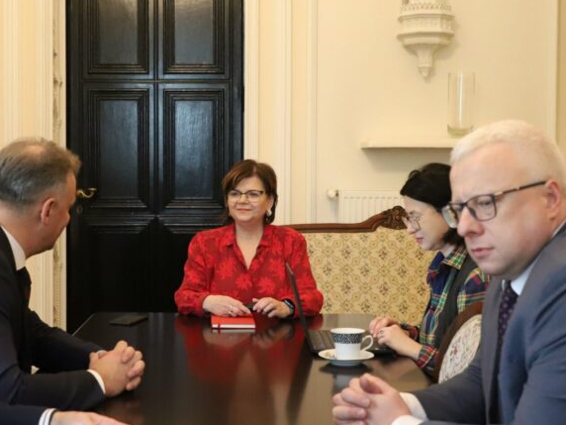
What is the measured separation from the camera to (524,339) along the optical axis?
1.91 metres

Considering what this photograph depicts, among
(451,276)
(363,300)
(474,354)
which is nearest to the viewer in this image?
(474,354)

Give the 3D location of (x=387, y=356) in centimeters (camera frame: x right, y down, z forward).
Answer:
(30, 42, 303)

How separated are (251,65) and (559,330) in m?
4.15

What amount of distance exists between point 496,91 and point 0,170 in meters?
3.77

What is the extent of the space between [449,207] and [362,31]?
373 centimetres

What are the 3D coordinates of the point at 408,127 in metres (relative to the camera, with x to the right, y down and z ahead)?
(0.70, -0.48, 5.80)

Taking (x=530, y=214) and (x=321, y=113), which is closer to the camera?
(x=530, y=214)

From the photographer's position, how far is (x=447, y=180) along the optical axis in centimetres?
335

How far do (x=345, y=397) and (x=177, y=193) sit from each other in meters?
4.19

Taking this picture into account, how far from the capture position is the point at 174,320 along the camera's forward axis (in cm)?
372

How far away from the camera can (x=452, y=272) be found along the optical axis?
3.20m

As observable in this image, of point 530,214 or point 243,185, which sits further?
point 243,185

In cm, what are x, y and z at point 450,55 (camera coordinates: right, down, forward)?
(94, -88, 580)

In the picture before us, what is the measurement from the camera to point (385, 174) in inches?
229

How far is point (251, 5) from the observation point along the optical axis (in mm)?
5739

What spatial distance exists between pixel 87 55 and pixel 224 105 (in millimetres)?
867

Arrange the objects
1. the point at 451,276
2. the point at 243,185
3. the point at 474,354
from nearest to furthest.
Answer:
the point at 474,354, the point at 451,276, the point at 243,185

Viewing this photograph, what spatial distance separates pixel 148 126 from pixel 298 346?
3.14 m

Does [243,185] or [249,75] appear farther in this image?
[249,75]

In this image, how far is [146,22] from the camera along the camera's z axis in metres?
6.05

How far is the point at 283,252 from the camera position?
428 centimetres

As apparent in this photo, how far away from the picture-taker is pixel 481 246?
6.76 feet
